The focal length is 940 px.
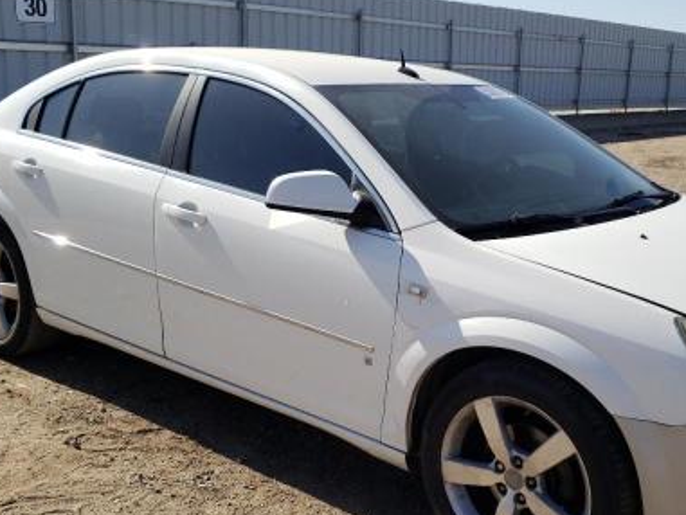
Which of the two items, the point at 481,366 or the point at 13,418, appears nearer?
the point at 481,366

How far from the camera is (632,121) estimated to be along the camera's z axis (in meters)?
26.2

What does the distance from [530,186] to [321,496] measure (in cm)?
141

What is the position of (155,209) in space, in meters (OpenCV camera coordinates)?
(-0.74, -0.19, 3.84)

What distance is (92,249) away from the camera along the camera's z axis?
4.14 metres

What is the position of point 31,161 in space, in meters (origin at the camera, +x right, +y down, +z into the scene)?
(-1.42, -0.44, 4.48)

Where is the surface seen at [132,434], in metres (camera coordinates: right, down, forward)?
(-0.89, 0.76, 4.08)

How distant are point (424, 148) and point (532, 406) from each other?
1.14 metres

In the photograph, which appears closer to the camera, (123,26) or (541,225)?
(541,225)

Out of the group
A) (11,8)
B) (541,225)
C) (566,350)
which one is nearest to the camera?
(566,350)

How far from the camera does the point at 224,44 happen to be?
55.4ft

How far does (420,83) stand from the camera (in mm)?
3949

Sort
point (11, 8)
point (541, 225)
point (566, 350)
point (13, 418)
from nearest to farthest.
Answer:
point (566, 350) → point (541, 225) → point (13, 418) → point (11, 8)

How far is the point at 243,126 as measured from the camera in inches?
147

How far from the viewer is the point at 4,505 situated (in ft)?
11.5

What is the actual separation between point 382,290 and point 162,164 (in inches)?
51.3

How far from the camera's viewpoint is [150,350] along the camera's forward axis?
3.99 metres

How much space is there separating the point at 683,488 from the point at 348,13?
17.6 m

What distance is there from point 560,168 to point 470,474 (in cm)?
138

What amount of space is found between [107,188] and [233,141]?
66 cm

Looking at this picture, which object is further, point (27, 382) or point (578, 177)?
point (27, 382)

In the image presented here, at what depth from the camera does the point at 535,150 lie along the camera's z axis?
3776mm

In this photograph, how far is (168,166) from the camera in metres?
3.91
